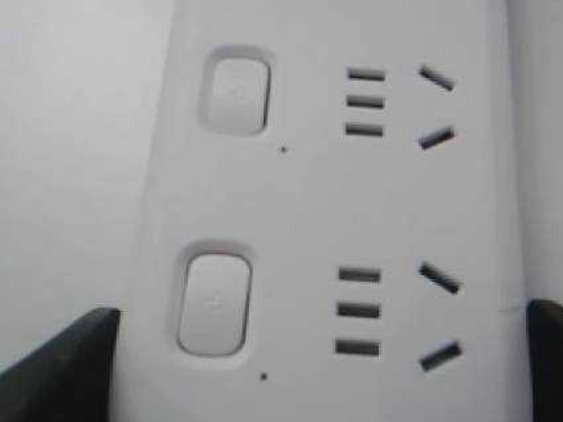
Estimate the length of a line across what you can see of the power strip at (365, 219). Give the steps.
Real span ≈ 6.7 cm
Endpoints: (142, 219), (517, 219)
Span in the image = 517 - 142 = 375 px
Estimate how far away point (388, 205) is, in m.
0.115
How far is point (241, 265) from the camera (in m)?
0.109
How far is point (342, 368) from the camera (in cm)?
10.4
